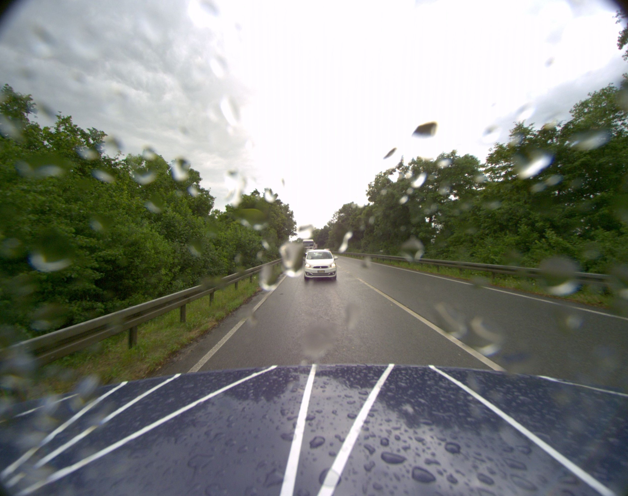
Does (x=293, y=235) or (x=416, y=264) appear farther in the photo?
(x=293, y=235)

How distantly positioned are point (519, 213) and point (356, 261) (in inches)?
659

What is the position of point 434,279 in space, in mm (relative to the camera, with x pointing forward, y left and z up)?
(10924, -5782, -1527)

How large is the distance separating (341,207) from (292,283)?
173 feet

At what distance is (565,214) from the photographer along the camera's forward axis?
31.2ft

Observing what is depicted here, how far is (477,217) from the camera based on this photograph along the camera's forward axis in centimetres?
1626

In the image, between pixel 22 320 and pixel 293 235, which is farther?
pixel 293 235

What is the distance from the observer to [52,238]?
3990 millimetres

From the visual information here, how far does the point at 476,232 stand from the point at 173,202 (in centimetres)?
1750

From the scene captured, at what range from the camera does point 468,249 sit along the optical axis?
14983mm

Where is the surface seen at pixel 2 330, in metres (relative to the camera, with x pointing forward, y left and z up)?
(3.11, 4.25, -1.12)

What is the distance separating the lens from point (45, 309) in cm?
375

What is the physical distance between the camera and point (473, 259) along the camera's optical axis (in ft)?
45.4

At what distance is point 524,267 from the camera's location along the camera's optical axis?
947 cm

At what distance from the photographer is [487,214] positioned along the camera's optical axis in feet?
45.9

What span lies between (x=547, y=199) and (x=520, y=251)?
391 cm

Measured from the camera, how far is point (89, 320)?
468 centimetres

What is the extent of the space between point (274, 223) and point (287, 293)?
2076 cm

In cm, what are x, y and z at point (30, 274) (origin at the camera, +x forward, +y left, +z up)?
(341, 423, -40)

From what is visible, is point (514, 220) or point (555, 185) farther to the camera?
point (514, 220)

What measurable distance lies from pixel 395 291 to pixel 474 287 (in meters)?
3.23

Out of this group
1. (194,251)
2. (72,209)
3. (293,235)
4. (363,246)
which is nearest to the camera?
(72,209)

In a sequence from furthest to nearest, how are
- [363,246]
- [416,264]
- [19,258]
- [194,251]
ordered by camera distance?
1. [363,246]
2. [416,264]
3. [194,251]
4. [19,258]
